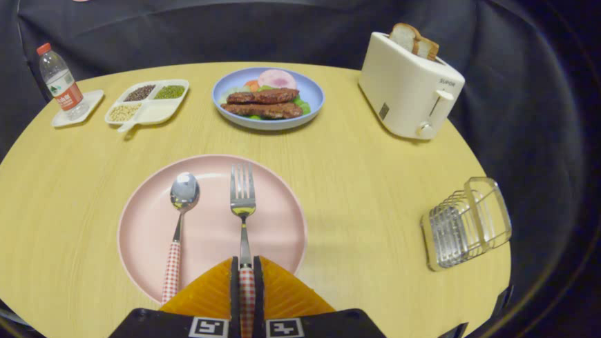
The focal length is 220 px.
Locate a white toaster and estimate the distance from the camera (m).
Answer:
[409, 85], 0.312 m

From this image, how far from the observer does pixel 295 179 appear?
0.303m

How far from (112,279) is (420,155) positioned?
0.520m

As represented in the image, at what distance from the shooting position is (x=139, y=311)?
52 millimetres

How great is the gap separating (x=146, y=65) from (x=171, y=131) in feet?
1.551

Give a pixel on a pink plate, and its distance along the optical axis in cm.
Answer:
[276, 235], 23.4 cm

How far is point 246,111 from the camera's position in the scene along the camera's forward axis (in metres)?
0.343

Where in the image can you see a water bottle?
(59,82)

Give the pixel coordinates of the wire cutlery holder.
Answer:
[466,223]

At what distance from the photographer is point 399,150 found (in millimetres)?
375

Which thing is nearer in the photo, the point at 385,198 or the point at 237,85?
the point at 385,198

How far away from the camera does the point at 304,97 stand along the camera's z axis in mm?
429

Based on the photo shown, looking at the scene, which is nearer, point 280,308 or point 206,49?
point 280,308

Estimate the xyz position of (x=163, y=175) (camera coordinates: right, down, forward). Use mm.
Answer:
(-166, 10, 236)

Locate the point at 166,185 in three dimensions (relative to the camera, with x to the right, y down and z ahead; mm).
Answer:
(-163, 25, 239)

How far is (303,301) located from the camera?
87 mm

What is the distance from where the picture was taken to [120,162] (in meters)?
0.262

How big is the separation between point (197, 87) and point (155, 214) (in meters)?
0.343

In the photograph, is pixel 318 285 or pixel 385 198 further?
pixel 385 198

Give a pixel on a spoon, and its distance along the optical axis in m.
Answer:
(183,205), 0.232 m

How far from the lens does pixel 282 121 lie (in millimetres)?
325

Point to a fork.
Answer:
[242,201]

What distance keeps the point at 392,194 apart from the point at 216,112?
0.335m
